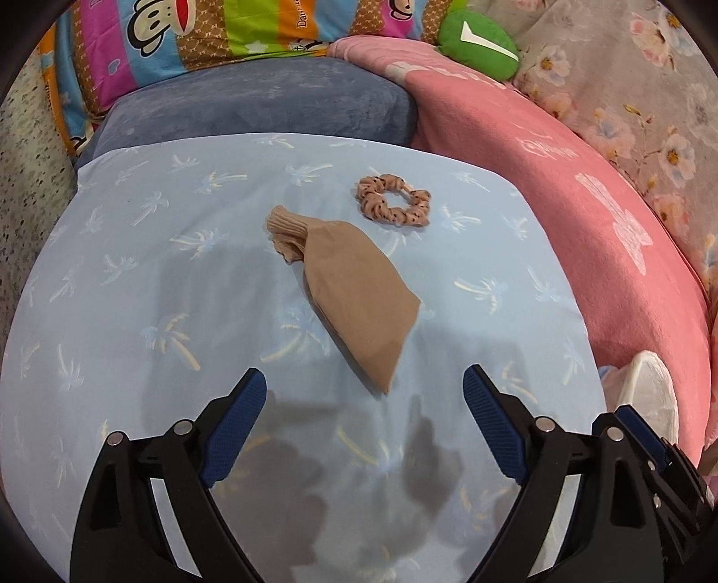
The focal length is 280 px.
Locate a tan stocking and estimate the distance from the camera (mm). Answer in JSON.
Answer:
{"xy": [359, 296], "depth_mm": 173}

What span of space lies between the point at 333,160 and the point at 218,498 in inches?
12.81

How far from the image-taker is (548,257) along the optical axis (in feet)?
0.926

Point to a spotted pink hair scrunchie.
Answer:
(394, 205)

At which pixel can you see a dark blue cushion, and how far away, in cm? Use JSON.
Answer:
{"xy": [269, 108], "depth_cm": 39.8}

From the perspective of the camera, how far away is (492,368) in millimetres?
192

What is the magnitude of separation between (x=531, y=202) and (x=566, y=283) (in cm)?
18.8

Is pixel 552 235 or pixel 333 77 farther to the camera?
pixel 333 77

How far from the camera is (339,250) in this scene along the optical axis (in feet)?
0.608

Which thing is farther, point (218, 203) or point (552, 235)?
point (552, 235)

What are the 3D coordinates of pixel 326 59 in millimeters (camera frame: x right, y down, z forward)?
(-118, -704, 605)

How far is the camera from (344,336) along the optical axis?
16.3 centimetres

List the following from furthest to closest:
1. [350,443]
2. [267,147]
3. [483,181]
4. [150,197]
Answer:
[483,181] > [267,147] > [150,197] > [350,443]

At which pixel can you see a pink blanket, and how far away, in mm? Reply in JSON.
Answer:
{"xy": [597, 233], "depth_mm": 303}

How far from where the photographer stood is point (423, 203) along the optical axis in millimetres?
254

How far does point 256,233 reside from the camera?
0.213 m

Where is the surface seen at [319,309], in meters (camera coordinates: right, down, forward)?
(-0.029, 0.010, 0.174)

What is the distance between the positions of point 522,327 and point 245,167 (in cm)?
31.9

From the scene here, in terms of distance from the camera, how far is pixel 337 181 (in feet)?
0.866

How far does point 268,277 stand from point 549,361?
9.87 inches

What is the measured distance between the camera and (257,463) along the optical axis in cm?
13.1
